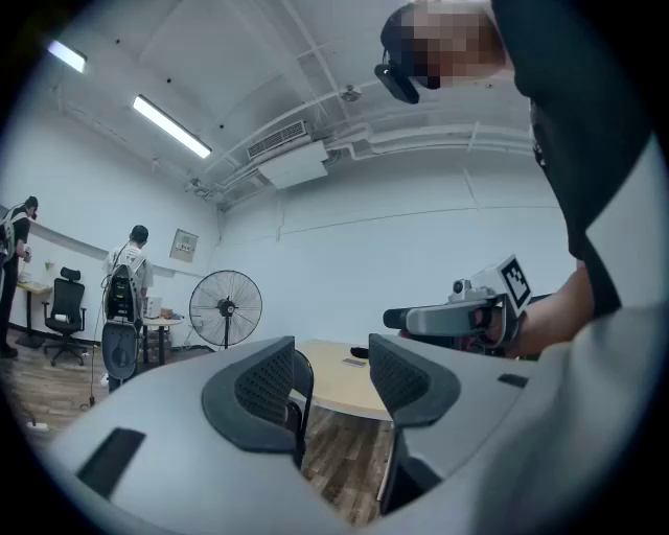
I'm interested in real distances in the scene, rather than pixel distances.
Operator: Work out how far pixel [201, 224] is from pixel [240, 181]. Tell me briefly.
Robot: Straight line: 134 cm.
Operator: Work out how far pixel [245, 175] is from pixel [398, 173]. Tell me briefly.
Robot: Straight line: 249 cm.
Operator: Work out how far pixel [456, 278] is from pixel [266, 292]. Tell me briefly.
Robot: Straight line: 242 cm.
